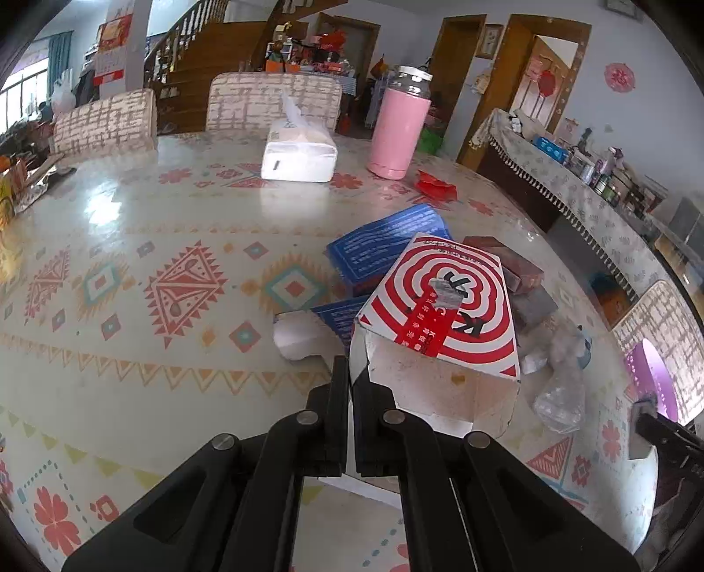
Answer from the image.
Input: What's the length of the vector from the point at <423, 139> to the point at <288, 233>?
(A) 6726 mm (B) 2983 mm (C) 4479 mm
Output: B
Input: What's the length of the vector from the point at <433, 349> to the point at <236, 208>?
(A) 1729 mm (B) 256 mm (C) 915 mm (D) 484 mm
Output: B
Input: What's the length of the vector from the point at <386, 78> to the point at <208, 112>?
(A) 3468 mm (B) 987 mm (C) 1850 mm
Output: A
Input: Estimate the distance between the camera and the point at <288, 233>.
(A) 257 mm (B) 179 mm
Output: A
Input: What distance separates the point at <229, 99> from the camera?
(A) 604 mm (B) 1493 mm (C) 950 mm (D) 384 mm
Output: A
